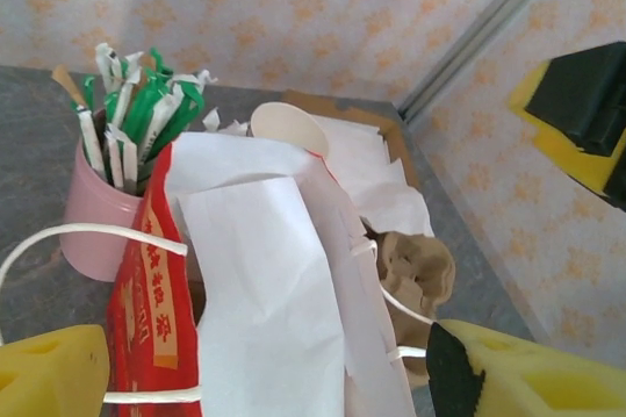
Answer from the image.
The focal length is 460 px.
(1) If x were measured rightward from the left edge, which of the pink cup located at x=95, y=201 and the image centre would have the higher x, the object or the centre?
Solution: The centre.
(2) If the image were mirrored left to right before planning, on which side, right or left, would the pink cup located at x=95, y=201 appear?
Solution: Right.
